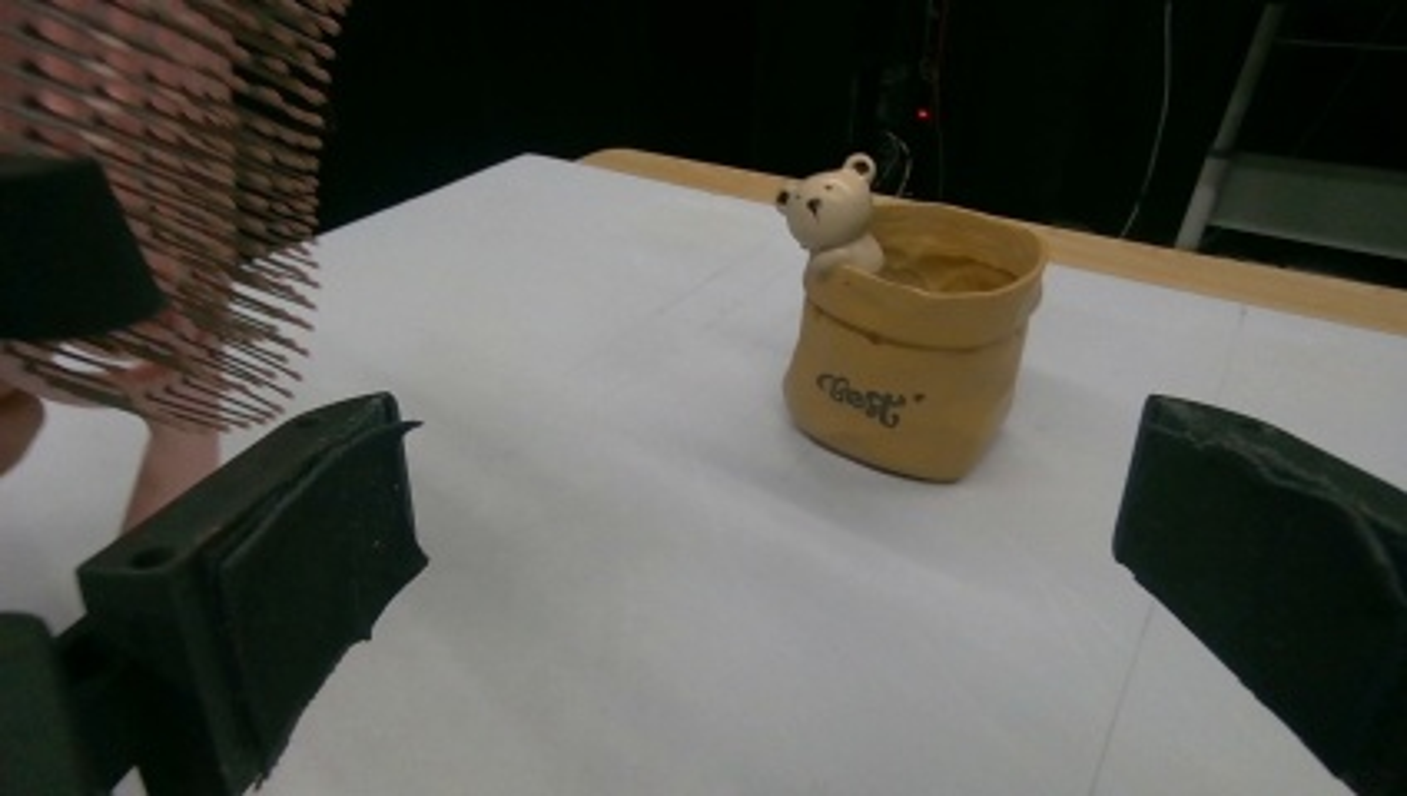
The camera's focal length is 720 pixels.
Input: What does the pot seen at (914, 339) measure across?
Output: Just about 7.6 cm.
